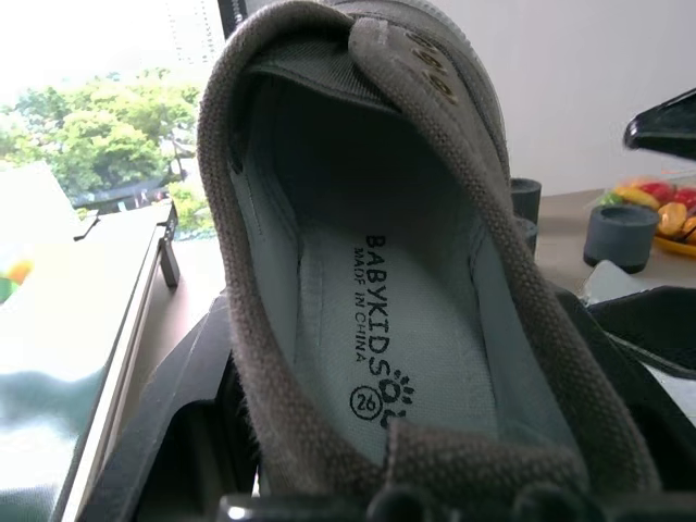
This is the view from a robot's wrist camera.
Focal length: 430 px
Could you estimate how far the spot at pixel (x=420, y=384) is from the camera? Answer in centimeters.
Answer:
9.6 centimeters, roughly.
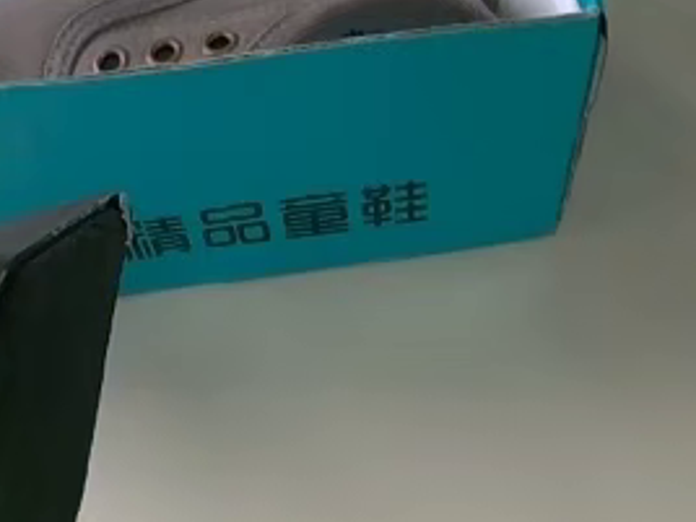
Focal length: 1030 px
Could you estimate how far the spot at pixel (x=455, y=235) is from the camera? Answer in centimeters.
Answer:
22.9 centimeters, roughly.
